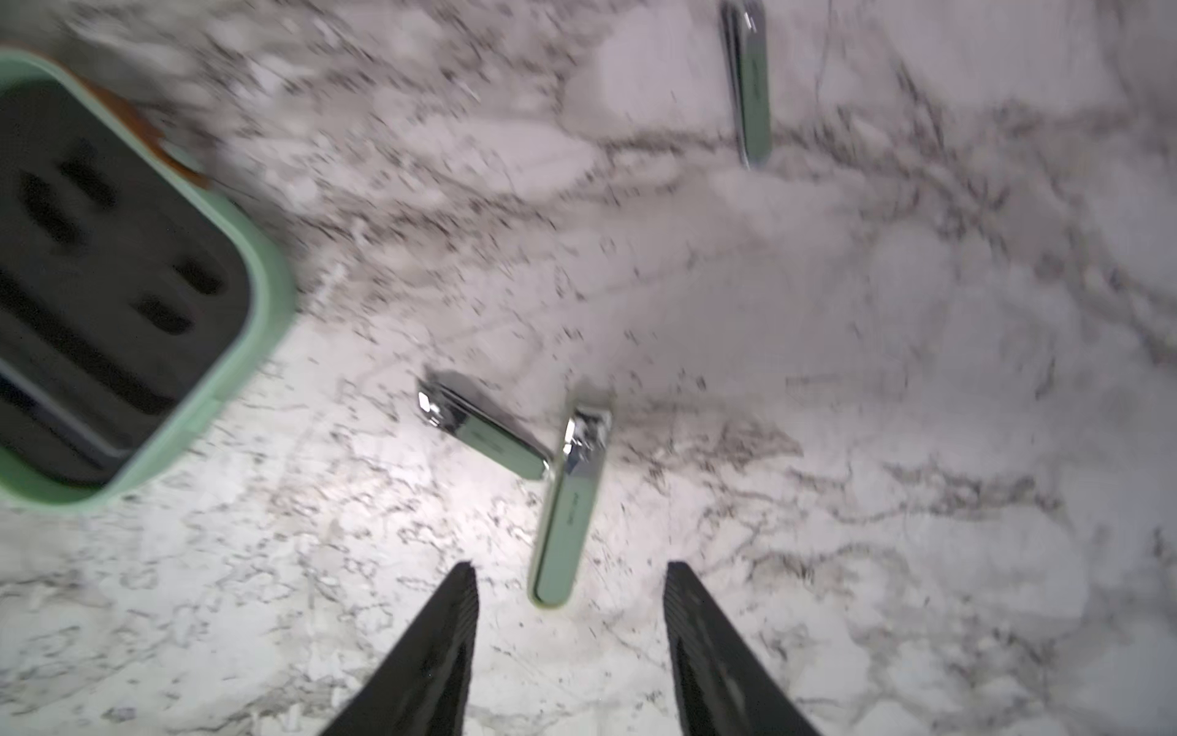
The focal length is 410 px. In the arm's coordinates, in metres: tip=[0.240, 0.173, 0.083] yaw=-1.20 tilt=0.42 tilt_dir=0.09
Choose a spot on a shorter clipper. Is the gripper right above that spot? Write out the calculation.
Shorter clipper: pixel (485, 428)
Going straight down, the gripper lands at: (554, 479)
Gap right in the picture ≈ -0.028 m
Gap up in the picture ≈ 0.022 m
Picture right, in the arm's axes = (cos(yaw), sin(yaw)) = (cos(-1.20), sin(-1.20)) = (0.362, -0.932)
Picture up, in the arm's axes = (-sin(yaw), cos(yaw)) = (0.932, 0.362)
Move = gap right · picture right + gap up · picture up = -0.028 · (0.362, -0.932) + 0.022 · (0.932, 0.362) = (0.010, 0.034) m
Goal = tip + move = (0.240, 0.173) + (0.010, 0.034) = (0.250, 0.207) m
Length of the move = √(0.010² + 0.034²) = 0.035 m
Lined up (within 0.02 m)? 0.035 ≥ 0.02, so no
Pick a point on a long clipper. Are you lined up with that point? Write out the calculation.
Long clipper: pixel (567, 511)
Going straight down, the gripper lands at: (554, 479)
Gap right in the picture ≈ 0.005 m
Gap up in the picture ≈ -0.013 m
Picture right, in the arm's axes = (cos(yaw), sin(yaw)) = (cos(-1.20), sin(-1.20)) = (0.362, -0.932)
Picture up, in the arm's axes = (-sin(yaw), cos(yaw)) = (0.932, 0.362)
Move = gap right · picture right + gap up · picture up = 0.005 · (0.362, -0.932) + (-0.013) · (0.932, 0.362) = (-0.010, -0.009) m
Goal = tip + move = (0.240, 0.173) + (-0.010, -0.009) = (0.230, 0.164) m
Length of the move = √((-0.010)² + (-0.009)²) = 0.013 m
Lined up (within 0.02 m)? 0.013 < 0.02, so yes
